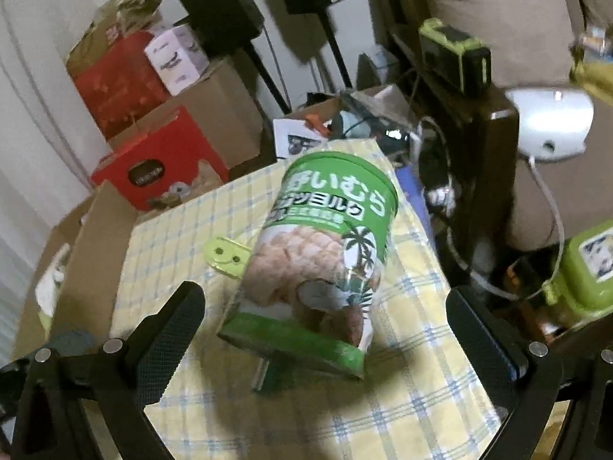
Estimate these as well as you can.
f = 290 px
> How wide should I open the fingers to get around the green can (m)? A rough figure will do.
0.08
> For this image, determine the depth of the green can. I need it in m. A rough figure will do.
0.16
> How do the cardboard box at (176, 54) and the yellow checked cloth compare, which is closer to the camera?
yellow checked cloth
